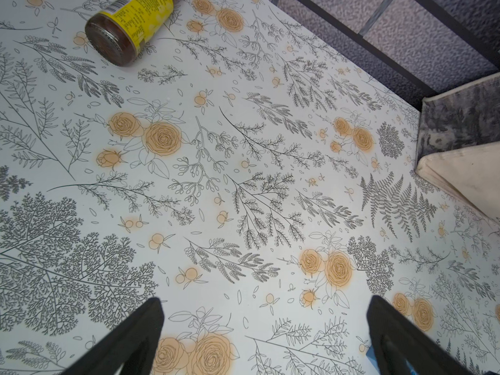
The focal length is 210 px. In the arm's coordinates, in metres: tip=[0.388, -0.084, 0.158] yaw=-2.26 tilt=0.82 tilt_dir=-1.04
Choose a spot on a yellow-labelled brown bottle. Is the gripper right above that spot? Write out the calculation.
Yellow-labelled brown bottle: at (122, 27)
Where the gripper would land: (216, 276)
Error right in the image ≈ -0.112 m
Error up in the image ≈ 0.224 m
Image right, in the arm's axes = (cos(yaw), sin(yaw)) = (cos(-2.26), sin(-2.26)) = (-0.636, -0.772)
Image up, in the arm's axes = (-sin(yaw), cos(yaw)) = (0.772, -0.636)
Move = error right × image right + error up × image up = -0.112 × (-0.636, -0.772) + 0.224 × (0.772, -0.636) = (0.244, -0.056) m
Target = tip + move = (0.388, -0.084) + (0.244, -0.056) = (0.632, -0.140) m
Distance to move = √(0.244² + (-0.056)²) = 0.250 m
Lined up (within 0.02 m)? 0.250 ≥ 0.02, so no
